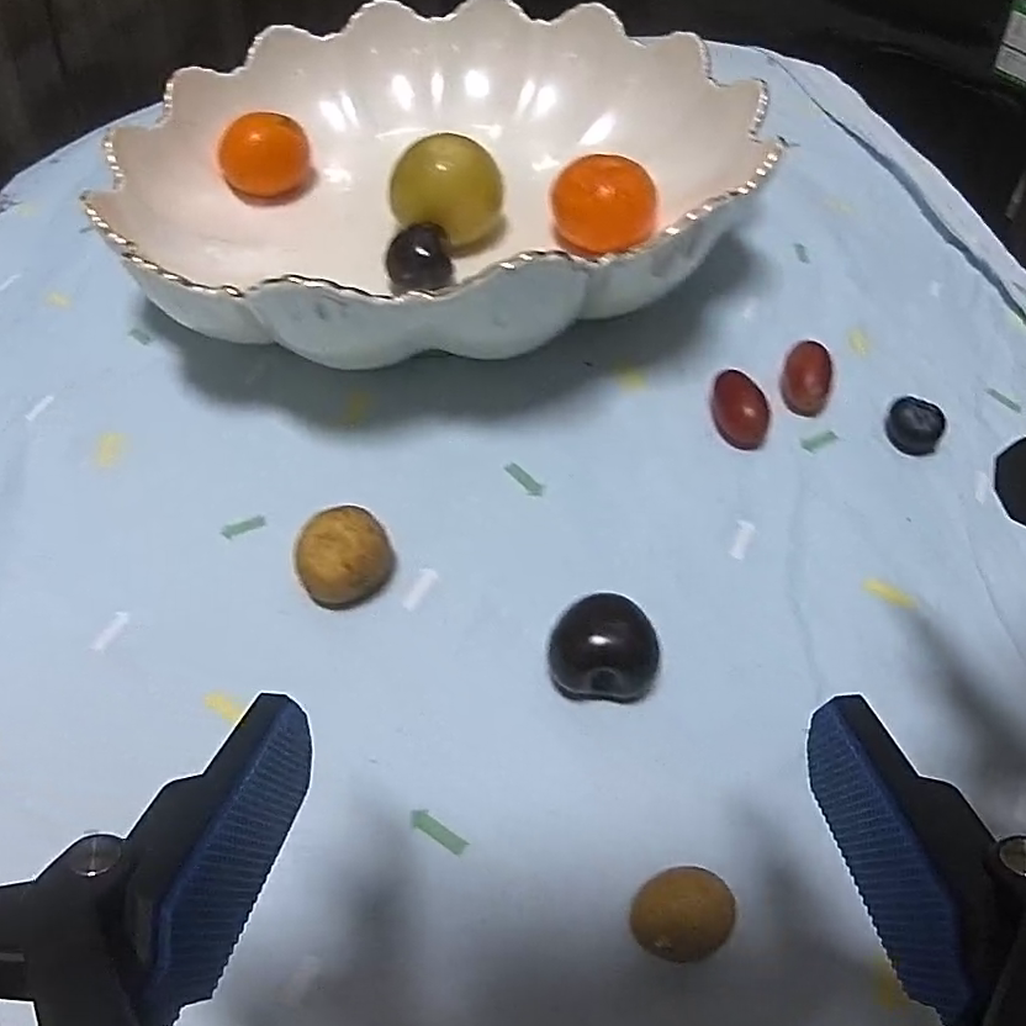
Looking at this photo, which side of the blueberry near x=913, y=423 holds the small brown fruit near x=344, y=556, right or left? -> left
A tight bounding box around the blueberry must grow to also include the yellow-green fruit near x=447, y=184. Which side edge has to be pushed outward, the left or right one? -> left
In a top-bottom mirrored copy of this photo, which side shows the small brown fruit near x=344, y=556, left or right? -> left
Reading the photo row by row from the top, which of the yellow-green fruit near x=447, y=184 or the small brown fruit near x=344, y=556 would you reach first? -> the yellow-green fruit
